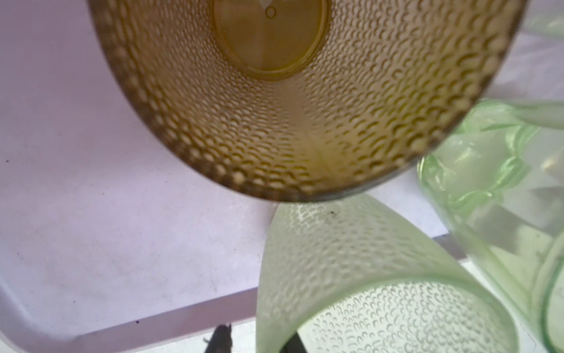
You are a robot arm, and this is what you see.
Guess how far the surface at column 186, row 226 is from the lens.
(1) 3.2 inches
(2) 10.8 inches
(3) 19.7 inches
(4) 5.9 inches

(4) 5.9 inches

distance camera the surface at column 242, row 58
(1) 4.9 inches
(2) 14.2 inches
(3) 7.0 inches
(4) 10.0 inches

(1) 4.9 inches

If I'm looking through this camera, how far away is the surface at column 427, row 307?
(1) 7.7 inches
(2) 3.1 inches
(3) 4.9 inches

(3) 4.9 inches

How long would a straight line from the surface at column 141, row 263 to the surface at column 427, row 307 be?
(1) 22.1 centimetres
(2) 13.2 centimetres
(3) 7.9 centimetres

(2) 13.2 centimetres

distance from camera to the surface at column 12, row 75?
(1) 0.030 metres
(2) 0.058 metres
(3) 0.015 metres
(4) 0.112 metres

(4) 0.112 metres

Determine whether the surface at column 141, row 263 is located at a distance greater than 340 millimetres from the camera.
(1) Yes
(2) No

(2) No

